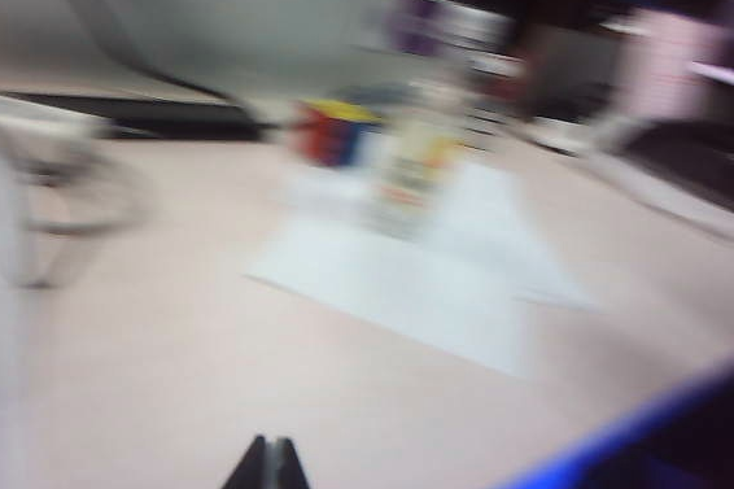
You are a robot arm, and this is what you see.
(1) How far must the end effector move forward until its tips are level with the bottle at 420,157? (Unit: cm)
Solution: 39.6cm
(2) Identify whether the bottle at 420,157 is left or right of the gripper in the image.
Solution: Right
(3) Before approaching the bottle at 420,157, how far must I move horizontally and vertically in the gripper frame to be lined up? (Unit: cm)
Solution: Right by 8.3cm and down by 12.2cm
